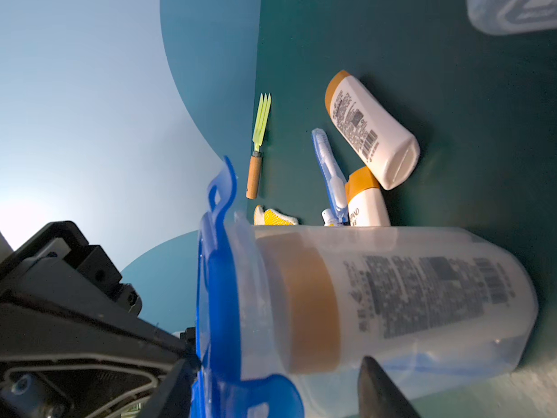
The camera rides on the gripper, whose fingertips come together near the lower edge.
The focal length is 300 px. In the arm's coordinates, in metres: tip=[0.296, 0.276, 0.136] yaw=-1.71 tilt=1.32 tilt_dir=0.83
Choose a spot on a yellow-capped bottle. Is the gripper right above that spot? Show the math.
Yellow-capped bottle: pixel (396, 296)
Spot straight below the gripper: (270, 380)
Gap right in the image ~ -0.004 m
Gap up in the image ~ 0.022 m
Image right, in the arm's axes = (cos(yaw), sin(yaw)) = (cos(-1.71), sin(-1.71)) = (-0.139, -0.990)
Image up, in the arm's axes = (-sin(yaw), cos(yaw)) = (0.990, -0.139)
Move = gap right * image right + gap up * image up = -0.004 * (-0.139, -0.990) + 0.022 * (0.990, -0.139) = (0.022, 0.001) m
New position = tip + move = (0.296, 0.276) + (0.022, 0.001) = (0.318, 0.277) m
Length of the move = sqrt(0.022**2 + 0.001**2) = 0.022 m
Lined up (within 0.02 m)? 0.022 >= 0.02, so no
